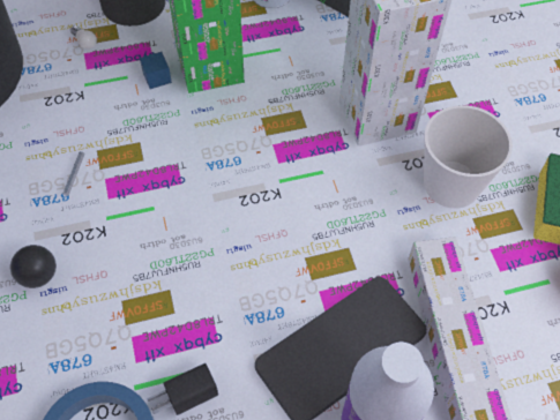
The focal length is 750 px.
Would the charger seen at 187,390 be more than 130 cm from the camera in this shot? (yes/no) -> no
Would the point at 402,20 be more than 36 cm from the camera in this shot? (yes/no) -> yes
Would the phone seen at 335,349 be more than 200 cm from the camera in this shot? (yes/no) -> no
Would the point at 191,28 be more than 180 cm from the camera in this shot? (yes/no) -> no
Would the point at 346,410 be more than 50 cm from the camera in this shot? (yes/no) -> yes
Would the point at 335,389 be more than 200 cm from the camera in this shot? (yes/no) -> no
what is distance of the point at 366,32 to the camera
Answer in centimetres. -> Depth: 71.7 cm.
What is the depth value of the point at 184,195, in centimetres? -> The point at 184,195 sits about 81.1 cm away.
